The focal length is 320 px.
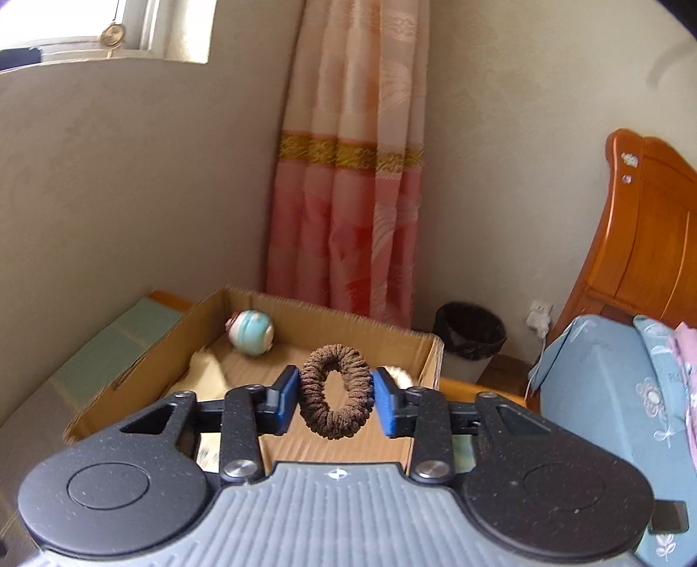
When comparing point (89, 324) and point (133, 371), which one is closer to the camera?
point (133, 371)

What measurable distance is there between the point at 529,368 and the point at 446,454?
1.337 meters

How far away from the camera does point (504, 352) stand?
1163mm

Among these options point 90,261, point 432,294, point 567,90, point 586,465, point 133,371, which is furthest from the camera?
point 432,294

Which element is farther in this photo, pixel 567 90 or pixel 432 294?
pixel 432 294

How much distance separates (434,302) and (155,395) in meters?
1.045

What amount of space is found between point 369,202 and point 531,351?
0.917 meters

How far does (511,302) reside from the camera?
1069 mm

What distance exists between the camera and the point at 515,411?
0.256 ft

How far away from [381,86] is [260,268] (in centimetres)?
52.8

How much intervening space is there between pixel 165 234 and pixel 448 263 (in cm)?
90.5

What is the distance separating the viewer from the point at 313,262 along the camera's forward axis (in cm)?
76.5

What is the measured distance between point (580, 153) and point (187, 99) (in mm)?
1083

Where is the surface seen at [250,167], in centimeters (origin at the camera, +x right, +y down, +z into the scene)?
(-18.5, -27.7, 62.4)

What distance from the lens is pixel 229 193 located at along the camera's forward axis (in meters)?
0.589

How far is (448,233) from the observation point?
103.3 centimetres

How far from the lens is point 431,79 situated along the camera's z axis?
32.20 inches

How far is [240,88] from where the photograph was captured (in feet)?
1.610

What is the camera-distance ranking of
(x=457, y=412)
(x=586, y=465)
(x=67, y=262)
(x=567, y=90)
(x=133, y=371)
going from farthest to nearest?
(x=567, y=90), (x=67, y=262), (x=133, y=371), (x=457, y=412), (x=586, y=465)

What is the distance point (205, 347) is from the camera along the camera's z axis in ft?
1.128

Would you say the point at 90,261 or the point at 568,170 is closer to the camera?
the point at 90,261

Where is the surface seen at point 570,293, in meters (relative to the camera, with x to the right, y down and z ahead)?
(0.845, -0.022, 0.967)

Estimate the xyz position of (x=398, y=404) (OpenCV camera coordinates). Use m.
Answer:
(0.019, 0.033, 0.097)
